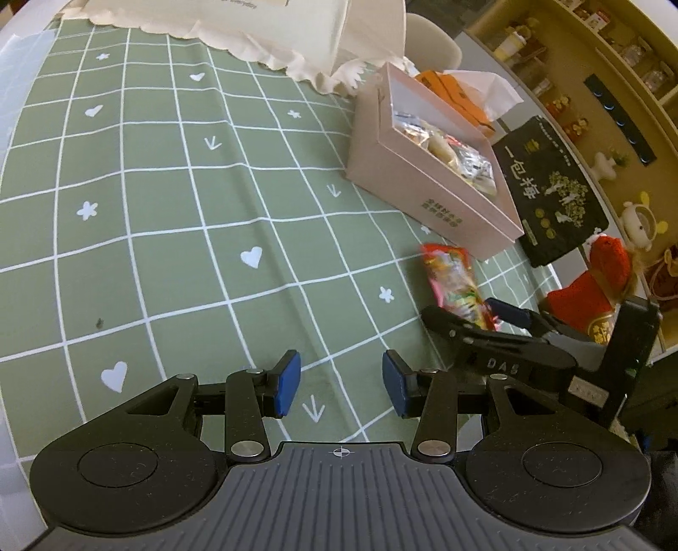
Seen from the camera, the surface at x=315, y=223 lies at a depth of 9.4in.
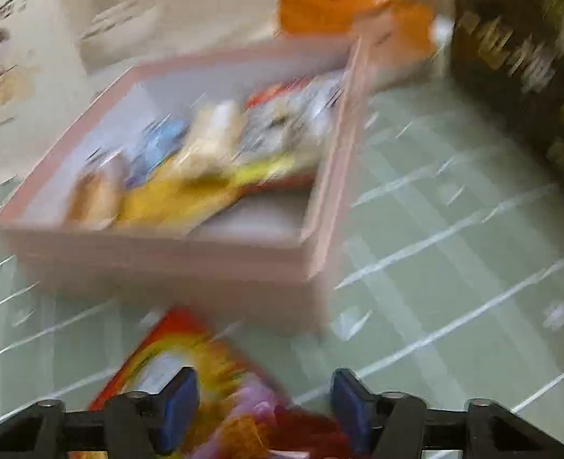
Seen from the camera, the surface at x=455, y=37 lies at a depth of 11.6in.
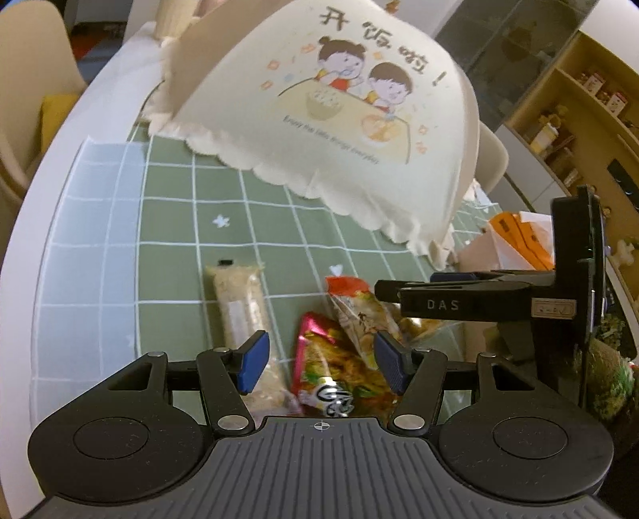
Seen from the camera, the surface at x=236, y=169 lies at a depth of 11.5in.
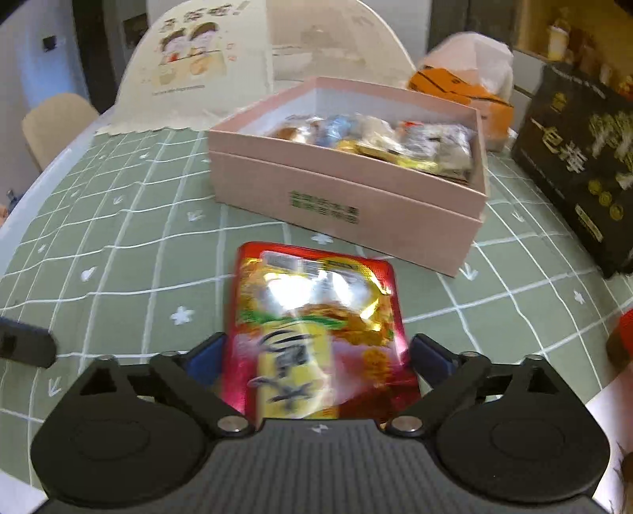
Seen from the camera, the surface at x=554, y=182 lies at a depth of 9.9in.
